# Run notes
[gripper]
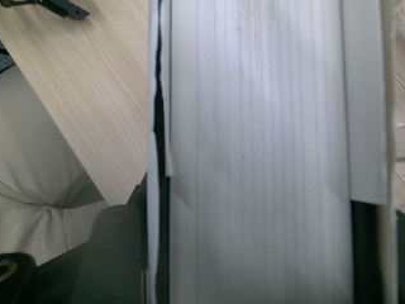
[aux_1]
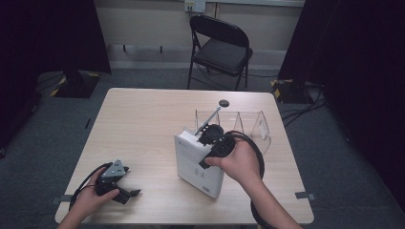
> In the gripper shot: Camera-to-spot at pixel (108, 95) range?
Approx. 11 inches.
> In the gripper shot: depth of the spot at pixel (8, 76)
Approx. 15 inches.
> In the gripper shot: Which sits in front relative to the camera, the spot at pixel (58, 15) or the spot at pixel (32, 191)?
The spot at pixel (58, 15).
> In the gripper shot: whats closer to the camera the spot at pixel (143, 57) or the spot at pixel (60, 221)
The spot at pixel (143, 57).
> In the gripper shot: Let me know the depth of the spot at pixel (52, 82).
Approx. 12 inches.
